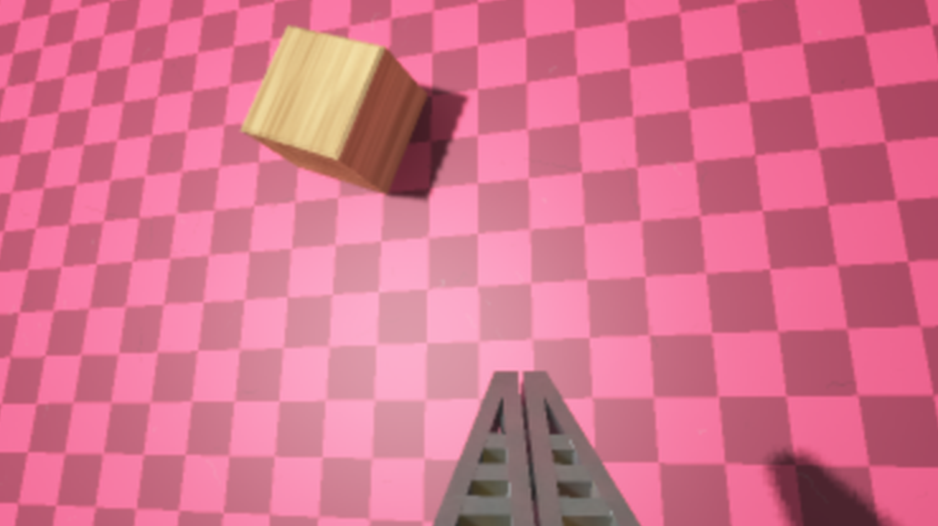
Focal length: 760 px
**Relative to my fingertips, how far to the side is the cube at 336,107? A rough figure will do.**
Left: 45 mm

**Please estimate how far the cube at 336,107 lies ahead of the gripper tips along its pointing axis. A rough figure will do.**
111 mm

